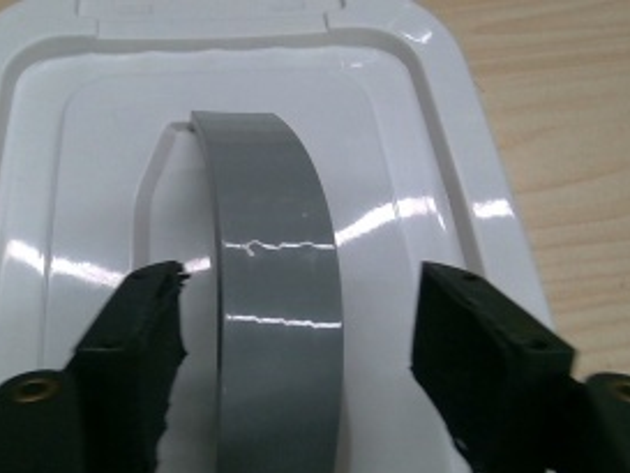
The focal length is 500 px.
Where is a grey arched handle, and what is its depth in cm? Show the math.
Pixel: (282, 328)
Opposite edges: (220, 333), (342, 328)
Size in the image = √((342 − 220)² + (333 − 328)²) = 122 px
Real size ≈ 2.4 cm
Depth = focal length × real size / size in the image = 500 × 2.4 / 122 = 9.8 cm
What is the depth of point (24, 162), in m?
0.158
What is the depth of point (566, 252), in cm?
15.6
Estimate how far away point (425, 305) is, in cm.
9.6
